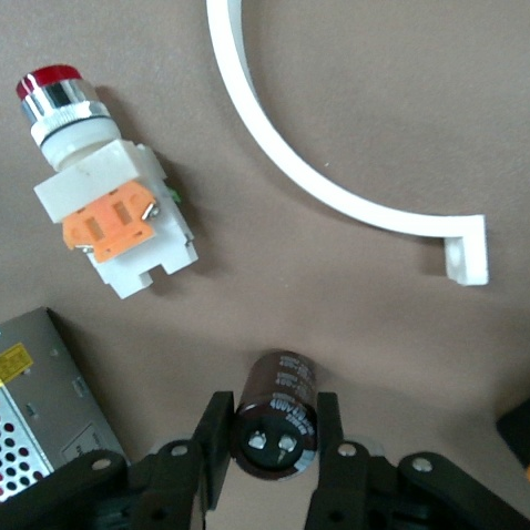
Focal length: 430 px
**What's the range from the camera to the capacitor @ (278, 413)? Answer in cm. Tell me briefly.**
In this image, the depth of the capacitor @ (278, 413) is roughly 14.2 centimetres.

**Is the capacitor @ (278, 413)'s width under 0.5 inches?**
No

